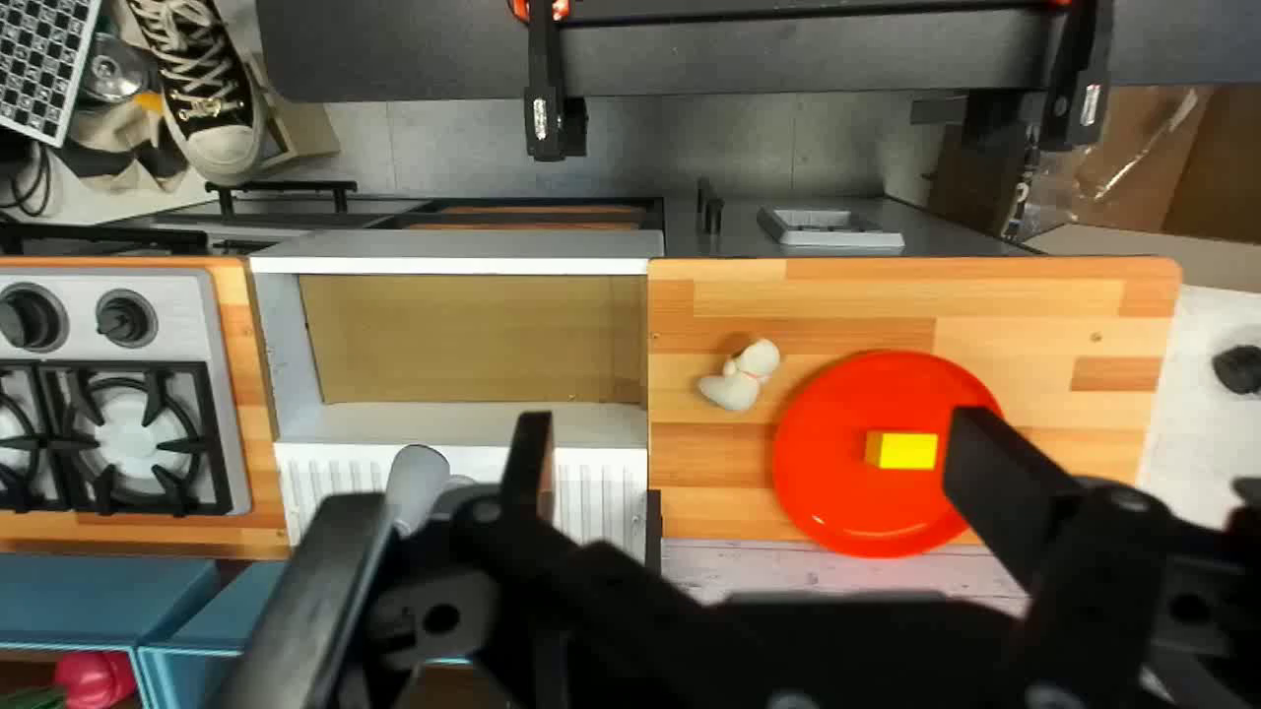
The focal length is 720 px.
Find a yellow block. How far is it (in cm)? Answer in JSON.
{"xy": [899, 451], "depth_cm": 59.2}
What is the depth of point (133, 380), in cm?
62.7
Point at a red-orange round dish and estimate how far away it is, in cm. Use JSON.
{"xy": [878, 513], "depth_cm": 61.3}
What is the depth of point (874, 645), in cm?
8.8
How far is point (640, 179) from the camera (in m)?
1.16
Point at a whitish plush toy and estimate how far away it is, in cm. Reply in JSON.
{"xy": [729, 390], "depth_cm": 56.0}
